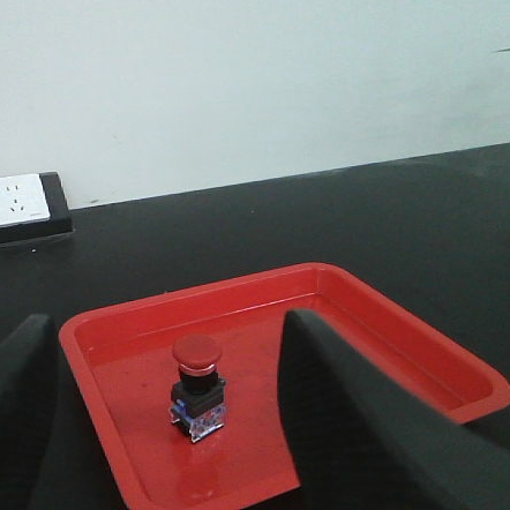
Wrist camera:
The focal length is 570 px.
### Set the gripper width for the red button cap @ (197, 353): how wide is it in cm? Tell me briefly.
Maybe 3.6 cm.

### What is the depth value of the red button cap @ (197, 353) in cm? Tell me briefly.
Approximately 43.7 cm.

